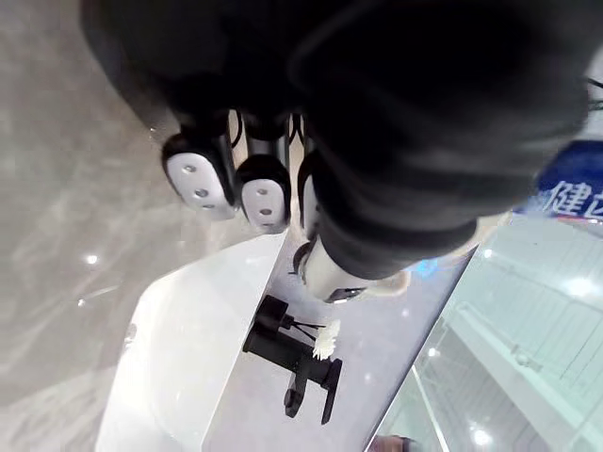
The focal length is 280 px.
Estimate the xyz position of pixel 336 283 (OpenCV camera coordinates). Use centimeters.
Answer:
(1.0, 1.8, 10.6)

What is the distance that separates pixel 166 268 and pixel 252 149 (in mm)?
65

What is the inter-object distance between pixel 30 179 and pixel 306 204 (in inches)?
2.67

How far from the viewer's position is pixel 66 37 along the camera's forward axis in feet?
0.190

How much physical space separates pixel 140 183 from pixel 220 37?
0.055 meters

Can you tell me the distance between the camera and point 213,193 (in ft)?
0.354

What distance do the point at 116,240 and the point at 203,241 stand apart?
5.3 centimetres

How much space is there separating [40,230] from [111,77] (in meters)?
0.041

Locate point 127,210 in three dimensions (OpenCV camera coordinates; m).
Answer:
(-0.059, -0.008, 0.092)

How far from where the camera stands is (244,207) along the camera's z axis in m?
0.117

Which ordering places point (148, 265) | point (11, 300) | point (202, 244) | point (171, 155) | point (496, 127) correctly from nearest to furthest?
point (496, 127) → point (11, 300) → point (171, 155) → point (148, 265) → point (202, 244)

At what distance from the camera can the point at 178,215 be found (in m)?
0.119

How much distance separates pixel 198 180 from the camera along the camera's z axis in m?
0.099

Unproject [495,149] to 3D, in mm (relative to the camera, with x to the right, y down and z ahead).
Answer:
(31, -14, 48)

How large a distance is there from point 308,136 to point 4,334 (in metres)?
0.088

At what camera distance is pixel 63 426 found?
0.097m

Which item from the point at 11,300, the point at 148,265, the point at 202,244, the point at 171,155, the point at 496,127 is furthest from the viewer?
the point at 202,244

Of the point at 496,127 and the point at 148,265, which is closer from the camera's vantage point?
the point at 496,127

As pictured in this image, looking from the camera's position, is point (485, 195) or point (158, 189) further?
point (158, 189)

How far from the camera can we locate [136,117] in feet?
0.270

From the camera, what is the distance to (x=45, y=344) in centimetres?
7.8

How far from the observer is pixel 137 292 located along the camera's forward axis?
11.0cm
